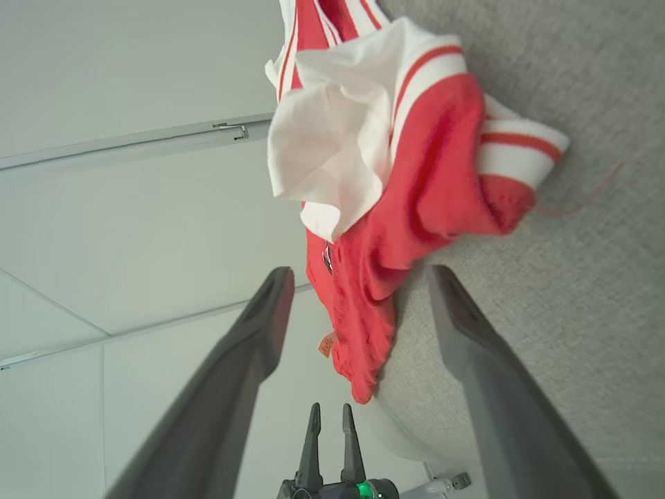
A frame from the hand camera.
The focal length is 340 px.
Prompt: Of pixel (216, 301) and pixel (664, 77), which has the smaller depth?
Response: pixel (664, 77)

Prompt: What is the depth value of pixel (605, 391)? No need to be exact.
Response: 110 millimetres

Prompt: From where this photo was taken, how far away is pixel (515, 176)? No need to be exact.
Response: 80 millimetres

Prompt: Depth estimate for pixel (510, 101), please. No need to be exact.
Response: 93 millimetres

